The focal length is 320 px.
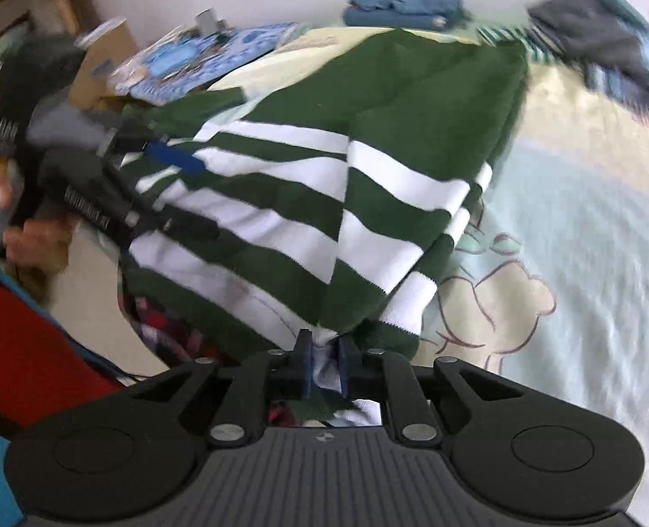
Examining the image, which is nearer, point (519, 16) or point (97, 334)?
point (519, 16)

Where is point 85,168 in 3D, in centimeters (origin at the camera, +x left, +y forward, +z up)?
(14.6, 15.3, 5.7)

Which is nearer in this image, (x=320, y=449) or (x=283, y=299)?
(x=320, y=449)

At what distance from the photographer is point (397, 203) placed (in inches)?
8.31

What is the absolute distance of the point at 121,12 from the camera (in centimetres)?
113.8

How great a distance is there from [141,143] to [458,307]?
0.270m

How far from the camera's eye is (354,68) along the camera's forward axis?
394 millimetres

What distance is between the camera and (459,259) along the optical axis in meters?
0.194

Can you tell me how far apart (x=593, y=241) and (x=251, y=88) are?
0.474 m

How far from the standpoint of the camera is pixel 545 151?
242 millimetres

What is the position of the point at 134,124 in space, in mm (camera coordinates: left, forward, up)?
(172, 240, 125)

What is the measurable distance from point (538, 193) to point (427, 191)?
0.326ft

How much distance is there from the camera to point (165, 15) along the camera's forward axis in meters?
1.049

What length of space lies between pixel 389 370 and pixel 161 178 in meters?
0.319

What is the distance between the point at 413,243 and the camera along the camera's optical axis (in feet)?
0.600

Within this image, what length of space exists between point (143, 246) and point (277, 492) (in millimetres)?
244

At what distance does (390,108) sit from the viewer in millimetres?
295

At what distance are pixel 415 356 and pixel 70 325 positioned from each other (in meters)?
1.803

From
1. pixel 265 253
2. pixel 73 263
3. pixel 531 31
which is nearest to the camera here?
pixel 265 253

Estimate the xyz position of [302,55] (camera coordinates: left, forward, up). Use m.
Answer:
(0.037, 0.477, 0.356)

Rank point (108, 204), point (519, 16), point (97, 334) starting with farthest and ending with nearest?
point (97, 334)
point (519, 16)
point (108, 204)

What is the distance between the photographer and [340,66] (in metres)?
0.404

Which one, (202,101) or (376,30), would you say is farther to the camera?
(376,30)
